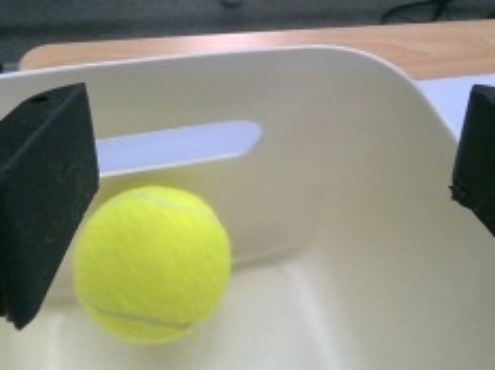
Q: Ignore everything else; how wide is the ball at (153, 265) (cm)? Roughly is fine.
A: 7 centimeters
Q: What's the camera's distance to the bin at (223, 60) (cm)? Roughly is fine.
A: 17 centimeters
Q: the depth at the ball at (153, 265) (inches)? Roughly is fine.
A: 7 inches
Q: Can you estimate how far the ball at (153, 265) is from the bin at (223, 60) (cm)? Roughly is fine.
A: 9 centimeters
